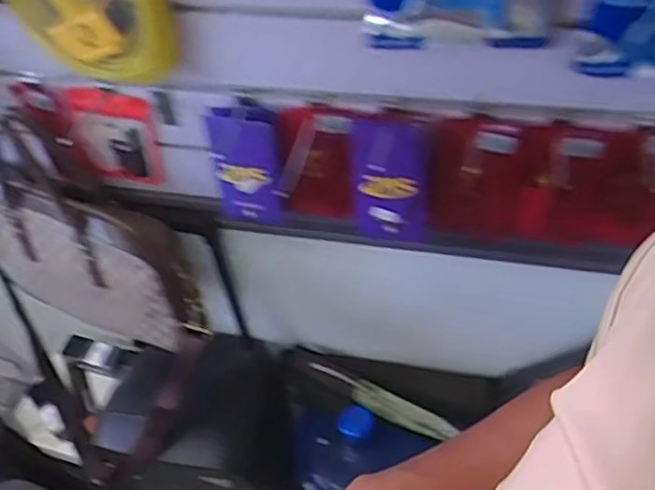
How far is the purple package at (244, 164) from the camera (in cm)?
78.9
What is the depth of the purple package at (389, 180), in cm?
74.9
